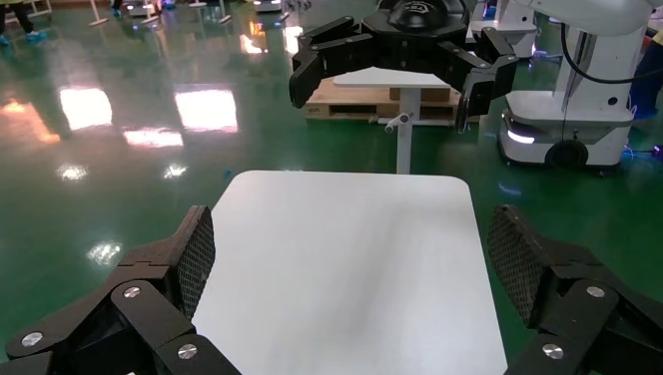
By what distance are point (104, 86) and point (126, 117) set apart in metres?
0.65

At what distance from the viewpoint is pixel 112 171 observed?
223.7 centimetres

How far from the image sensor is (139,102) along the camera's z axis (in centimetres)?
300.0

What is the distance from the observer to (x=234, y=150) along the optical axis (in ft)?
8.12

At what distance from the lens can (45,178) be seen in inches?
85.31

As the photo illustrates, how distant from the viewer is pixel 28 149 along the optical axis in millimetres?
2407

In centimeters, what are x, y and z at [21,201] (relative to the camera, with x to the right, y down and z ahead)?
(-146.9, 6.9, 198.9)

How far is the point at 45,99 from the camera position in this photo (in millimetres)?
3004

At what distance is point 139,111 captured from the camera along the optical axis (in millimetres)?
2874

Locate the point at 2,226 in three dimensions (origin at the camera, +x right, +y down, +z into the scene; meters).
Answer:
(-1.439, 0.173, 1.829)

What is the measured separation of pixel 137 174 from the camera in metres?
2.22

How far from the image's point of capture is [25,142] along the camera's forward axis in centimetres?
246.5

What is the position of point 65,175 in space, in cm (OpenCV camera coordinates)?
(-138.4, -6.5, 219.7)
